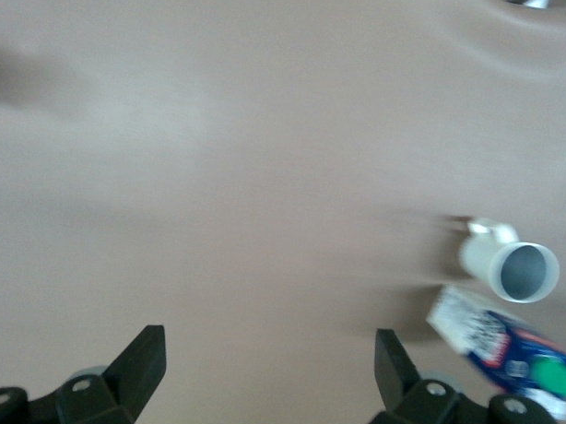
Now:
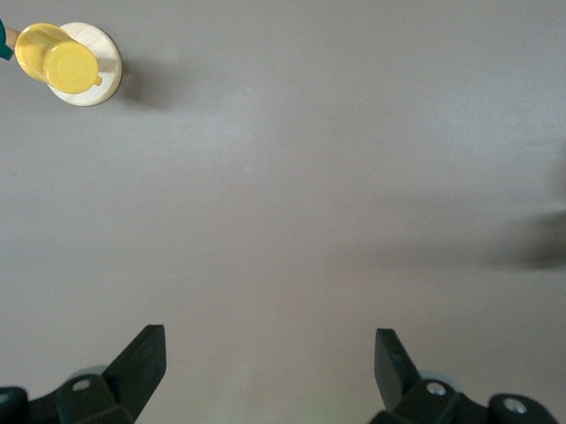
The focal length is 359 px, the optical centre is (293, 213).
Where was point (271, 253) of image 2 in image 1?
[117, 283]
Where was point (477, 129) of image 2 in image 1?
[351, 188]
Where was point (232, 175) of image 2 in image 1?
[84, 192]
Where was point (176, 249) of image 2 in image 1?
[10, 262]
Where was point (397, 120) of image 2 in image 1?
[270, 164]
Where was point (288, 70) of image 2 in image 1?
[159, 90]
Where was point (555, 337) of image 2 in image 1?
hidden
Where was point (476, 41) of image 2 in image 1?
[360, 97]
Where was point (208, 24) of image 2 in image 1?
[76, 22]
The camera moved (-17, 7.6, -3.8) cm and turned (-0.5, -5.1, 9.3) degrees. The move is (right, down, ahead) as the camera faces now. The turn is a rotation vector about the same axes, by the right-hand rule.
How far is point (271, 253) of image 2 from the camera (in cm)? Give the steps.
Same point in image 1: (117, 283)
Lens distortion: small
Without the rotation = (117, 283) rotated by (0.5, 5.1, -9.3) degrees = (168, 301)
Shift in x = 168 - 271 = -103 px
Pixels from centre = 168 - 293 = -125 px
Depth = (focal length × move right - pixels from centre × move ahead) / shift = (359 × (-17) - (-125) × (-3.8)) / (-103) = (-6103 - 475) / (-103) = -6578 / (-103) = 63.9 cm
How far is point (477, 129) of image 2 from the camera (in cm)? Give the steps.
Same point in image 1: (351, 188)
Lens distortion: small
Without the rotation = (351, 188) rotated by (0.5, 5.1, -9.3) degrees = (379, 173)
Shift in x = 379 - 477 = -98 px
Pixels from centre = 379 - 293 = 86 px
Depth = (focal length × move right - pixels from centre × move ahead) / shift = (359 × (-17) - 86 × (-3.8)) / (-98) = (-6103 - (-326.8)) / (-98) = -5776.2 / (-98) = 58.9 cm
